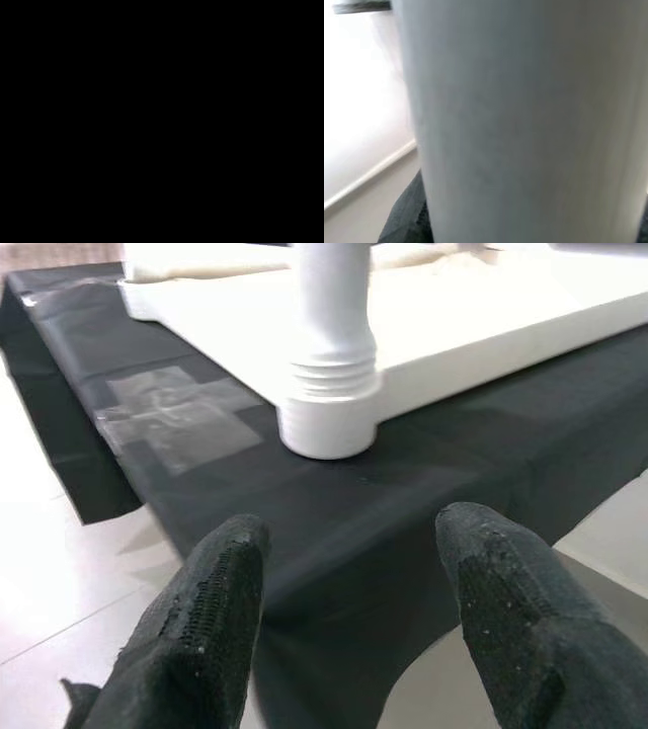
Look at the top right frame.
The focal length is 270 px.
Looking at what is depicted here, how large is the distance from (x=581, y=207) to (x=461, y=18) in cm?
4.6

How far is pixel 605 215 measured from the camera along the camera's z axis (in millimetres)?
61

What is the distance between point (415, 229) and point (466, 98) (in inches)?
1.34

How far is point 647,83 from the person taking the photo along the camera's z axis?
0.162 ft

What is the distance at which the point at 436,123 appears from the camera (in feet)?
0.183

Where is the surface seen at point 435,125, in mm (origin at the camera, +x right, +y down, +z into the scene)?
(-10, 1, 56)

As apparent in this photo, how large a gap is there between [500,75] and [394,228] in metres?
0.044

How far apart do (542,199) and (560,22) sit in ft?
0.117

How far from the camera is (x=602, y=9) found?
0.042m

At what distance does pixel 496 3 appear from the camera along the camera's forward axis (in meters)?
0.041

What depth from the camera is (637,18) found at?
0.143 ft

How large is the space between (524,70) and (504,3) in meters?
0.011

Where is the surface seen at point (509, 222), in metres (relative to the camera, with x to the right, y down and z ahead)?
(0.005, 0.023, 0.061)

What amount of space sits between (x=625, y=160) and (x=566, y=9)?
34 millimetres

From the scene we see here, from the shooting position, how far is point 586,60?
45 mm

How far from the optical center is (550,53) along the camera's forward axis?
44mm

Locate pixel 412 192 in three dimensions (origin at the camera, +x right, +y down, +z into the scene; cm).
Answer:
(-1.9, 1.8, 7.0)

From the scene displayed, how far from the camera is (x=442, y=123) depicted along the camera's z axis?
0.180 ft
